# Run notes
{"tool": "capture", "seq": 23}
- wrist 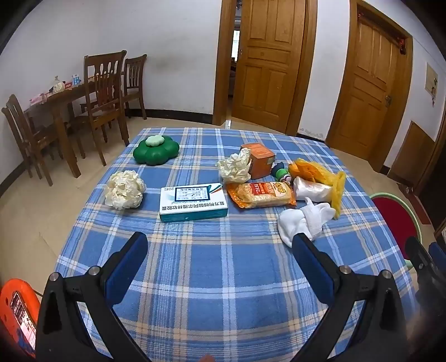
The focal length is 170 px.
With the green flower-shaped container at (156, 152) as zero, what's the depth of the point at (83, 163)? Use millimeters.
948
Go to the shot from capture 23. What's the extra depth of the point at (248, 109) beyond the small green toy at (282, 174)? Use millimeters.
1773
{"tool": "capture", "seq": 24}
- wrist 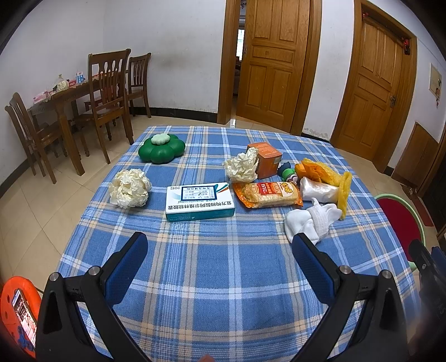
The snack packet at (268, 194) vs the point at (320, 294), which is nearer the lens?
point at (320, 294)
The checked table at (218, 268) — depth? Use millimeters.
173
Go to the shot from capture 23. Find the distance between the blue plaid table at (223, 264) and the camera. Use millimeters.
178
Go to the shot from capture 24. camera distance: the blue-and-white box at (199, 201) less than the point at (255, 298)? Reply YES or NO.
NO
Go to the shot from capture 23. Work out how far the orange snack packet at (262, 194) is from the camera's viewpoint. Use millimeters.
241
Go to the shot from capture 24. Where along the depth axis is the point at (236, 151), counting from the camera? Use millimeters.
366
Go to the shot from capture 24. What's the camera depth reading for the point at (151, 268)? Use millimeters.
165
